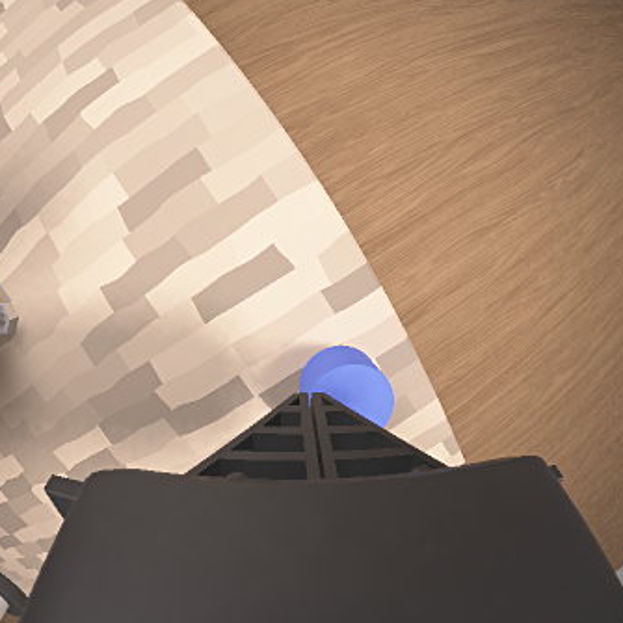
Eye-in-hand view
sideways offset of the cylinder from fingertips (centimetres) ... right 1.9
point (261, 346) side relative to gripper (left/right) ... left
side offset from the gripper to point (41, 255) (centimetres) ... left 13.3
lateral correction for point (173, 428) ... left
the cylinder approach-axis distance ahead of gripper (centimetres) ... 2.2
